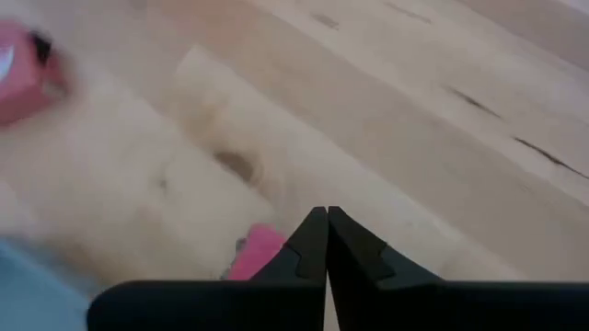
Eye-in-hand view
Find the depth of the spot at pixel (213, 253). In cm, please. Answer in a sentence.
=> The camera sees the spot at pixel (213, 253) at a depth of 15.1 centimetres.
how far away is the spot at pixel (150, 60) from the camera in this shot
In cm, please. Answer in a sentence.
=> In camera coordinates, the spot at pixel (150, 60) has a depth of 18.1 centimetres.
What's the distance to the spot at pixel (278, 134) from the camera position in cm? Answer in a sentence.
=> The spot at pixel (278, 134) sits 16.0 centimetres from the camera.
how far the spot at pixel (191, 229) from the spot at pixel (150, 60)
In cm, please. Answer in a sentence.
=> Taking depth into account, the spot at pixel (191, 229) and the spot at pixel (150, 60) are 10.7 centimetres apart.
Is the spot at pixel (191, 229) less than 20 centimetres out from the lens? (Y/N)
=> Y.
Of the spot at pixel (143, 35) and the spot at pixel (557, 191), which lies nearer to the camera? Answer in a sentence.
=> Of the two, the spot at pixel (143, 35) and the spot at pixel (557, 191), the one nearest the camera is the spot at pixel (557, 191).
Roughly how far is the spot at pixel (213, 253) from the spot at pixel (393, 67) in the actual scene in cm? Answer in a sentence.
=> The straight-line distance between the spot at pixel (213, 253) and the spot at pixel (393, 67) is 13.5 centimetres.
